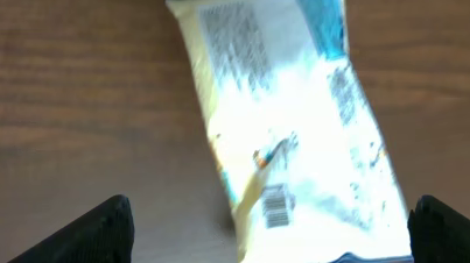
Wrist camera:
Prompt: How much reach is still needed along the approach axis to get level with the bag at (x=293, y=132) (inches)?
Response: 5.3

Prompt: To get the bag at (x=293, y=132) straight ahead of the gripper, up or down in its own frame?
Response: down

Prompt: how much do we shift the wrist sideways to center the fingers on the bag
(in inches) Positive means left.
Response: -0.6

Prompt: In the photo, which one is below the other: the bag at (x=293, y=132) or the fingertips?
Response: the fingertips

